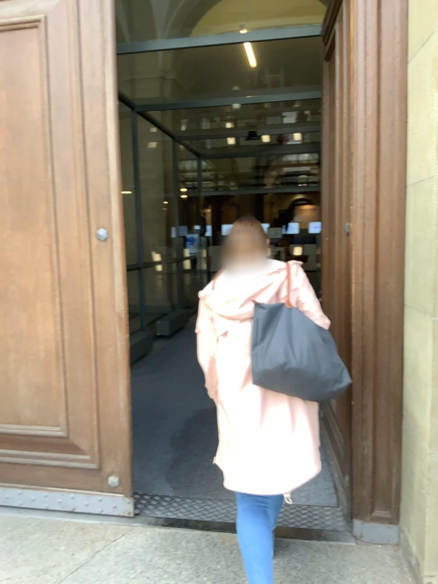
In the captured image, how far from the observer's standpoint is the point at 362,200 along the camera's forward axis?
2.16 metres

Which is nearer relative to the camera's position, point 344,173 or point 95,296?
point 344,173

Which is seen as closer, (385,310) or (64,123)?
(385,310)

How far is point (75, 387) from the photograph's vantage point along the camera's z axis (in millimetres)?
2537

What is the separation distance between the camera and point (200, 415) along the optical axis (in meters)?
4.14

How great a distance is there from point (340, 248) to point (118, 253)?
42.4 inches

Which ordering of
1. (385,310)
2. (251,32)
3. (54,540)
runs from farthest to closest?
(251,32) > (54,540) > (385,310)

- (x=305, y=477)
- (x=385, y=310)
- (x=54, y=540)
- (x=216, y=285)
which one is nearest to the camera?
(x=305, y=477)

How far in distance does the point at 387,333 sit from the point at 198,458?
1.72 meters

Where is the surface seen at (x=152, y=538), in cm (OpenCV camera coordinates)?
(-33, 120, 238)

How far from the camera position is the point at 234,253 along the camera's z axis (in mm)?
2098

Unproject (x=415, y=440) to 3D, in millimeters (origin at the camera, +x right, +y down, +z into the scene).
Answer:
(772, 593, 1941)

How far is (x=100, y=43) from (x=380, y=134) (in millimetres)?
1366

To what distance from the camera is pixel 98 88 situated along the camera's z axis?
233 cm

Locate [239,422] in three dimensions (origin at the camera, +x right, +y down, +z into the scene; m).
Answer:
(0.07, 0.47, 1.76)

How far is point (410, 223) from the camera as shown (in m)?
1.92

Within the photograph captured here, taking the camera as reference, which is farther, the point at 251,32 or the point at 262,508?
the point at 251,32

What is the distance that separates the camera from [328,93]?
2797 millimetres

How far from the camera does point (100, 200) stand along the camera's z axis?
7.84ft

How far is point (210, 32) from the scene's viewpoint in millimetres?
4363

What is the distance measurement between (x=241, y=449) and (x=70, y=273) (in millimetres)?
1284

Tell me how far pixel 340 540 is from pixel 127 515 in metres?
1.07

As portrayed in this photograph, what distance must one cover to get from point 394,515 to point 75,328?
1778mm
